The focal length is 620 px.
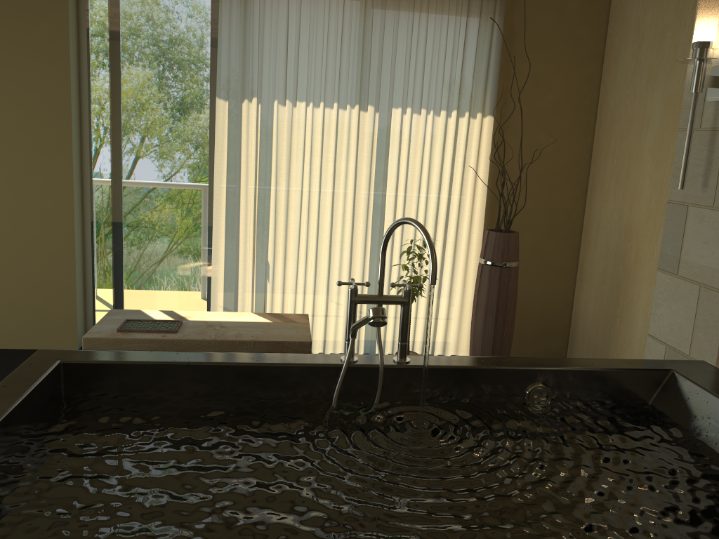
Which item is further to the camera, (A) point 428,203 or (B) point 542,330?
(B) point 542,330

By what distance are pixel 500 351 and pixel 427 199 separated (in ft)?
3.66

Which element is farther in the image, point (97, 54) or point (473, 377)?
point (97, 54)

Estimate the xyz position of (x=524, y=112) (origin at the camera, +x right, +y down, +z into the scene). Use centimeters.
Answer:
(107, -95, 402)

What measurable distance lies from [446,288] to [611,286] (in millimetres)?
1023

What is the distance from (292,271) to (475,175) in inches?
52.7

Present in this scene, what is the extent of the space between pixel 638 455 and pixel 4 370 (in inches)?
134

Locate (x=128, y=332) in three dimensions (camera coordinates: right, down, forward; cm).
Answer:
(-116, 36, 314)

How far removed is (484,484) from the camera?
1.47 m

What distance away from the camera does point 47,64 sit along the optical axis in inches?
143

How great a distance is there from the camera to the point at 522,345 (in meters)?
4.33

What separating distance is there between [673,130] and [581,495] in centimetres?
248

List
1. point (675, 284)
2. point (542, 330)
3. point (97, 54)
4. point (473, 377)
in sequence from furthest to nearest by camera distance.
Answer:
point (542, 330) → point (97, 54) → point (675, 284) → point (473, 377)

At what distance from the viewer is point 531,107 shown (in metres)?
4.02

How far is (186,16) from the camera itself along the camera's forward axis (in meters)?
3.84

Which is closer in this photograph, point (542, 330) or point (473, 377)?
point (473, 377)

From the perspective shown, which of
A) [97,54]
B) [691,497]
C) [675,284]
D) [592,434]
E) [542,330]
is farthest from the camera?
[542,330]

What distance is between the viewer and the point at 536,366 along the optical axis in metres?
1.95

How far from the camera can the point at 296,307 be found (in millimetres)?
4050

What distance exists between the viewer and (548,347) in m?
4.36

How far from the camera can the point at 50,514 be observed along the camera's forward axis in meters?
1.25

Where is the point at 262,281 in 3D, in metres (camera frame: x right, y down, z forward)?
(-0.62, 0.14, 4.00)

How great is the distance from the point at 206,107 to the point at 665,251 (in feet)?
9.11
